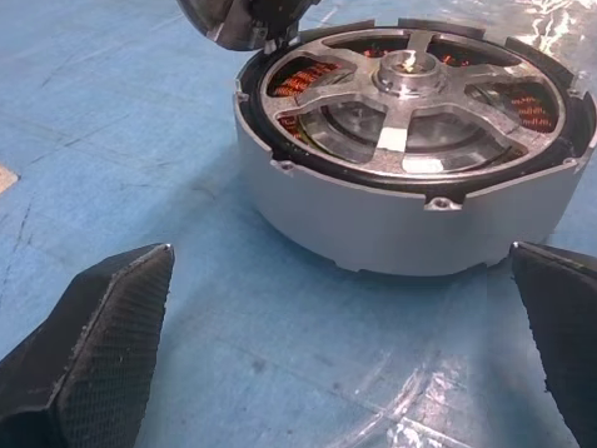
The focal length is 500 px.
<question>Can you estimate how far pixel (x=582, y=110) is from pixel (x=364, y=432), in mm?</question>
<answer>88 mm</answer>
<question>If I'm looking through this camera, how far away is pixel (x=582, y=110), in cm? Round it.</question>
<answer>12 cm</answer>
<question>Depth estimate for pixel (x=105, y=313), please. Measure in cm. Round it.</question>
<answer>7 cm</answer>
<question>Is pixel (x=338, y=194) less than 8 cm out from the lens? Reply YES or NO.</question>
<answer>NO</answer>
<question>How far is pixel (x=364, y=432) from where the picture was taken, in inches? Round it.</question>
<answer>4 in</answer>
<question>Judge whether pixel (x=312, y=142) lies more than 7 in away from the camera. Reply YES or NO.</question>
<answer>NO</answer>
